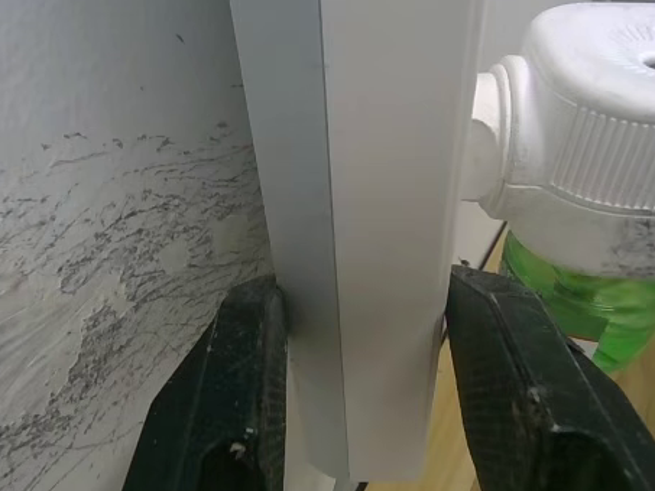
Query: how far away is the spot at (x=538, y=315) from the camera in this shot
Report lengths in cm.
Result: From the viewpoint of this photo, the spot at (x=538, y=315) is 7.7 cm away.
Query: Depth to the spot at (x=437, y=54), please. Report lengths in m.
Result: The estimated depth of the spot at (x=437, y=54) from the camera is 0.068 m.
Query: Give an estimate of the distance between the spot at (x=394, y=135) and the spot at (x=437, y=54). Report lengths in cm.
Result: The spot at (x=394, y=135) and the spot at (x=437, y=54) are 1.1 cm apart.
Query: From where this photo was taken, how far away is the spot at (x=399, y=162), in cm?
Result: The camera sees the spot at (x=399, y=162) at a depth of 7.6 cm.
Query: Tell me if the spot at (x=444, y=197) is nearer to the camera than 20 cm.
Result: Yes.
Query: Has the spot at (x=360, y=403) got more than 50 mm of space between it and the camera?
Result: Yes.
